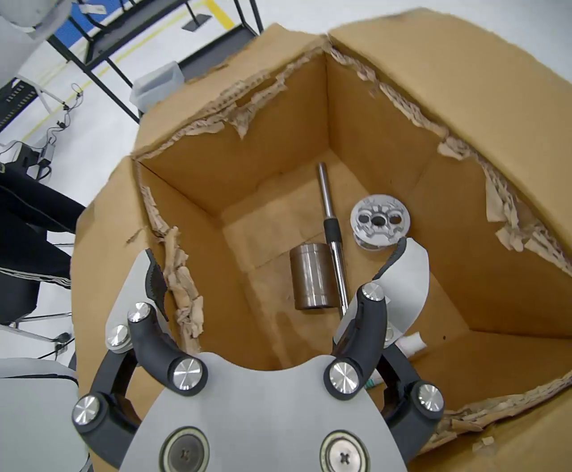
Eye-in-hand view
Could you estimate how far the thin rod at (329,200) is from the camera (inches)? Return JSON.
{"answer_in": 12}
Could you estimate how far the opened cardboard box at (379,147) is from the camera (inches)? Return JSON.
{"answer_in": 8}
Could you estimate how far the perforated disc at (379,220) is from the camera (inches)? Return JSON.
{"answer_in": 9}
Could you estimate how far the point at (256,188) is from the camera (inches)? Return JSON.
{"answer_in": 13}
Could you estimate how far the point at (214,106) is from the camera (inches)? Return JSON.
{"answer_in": 8}
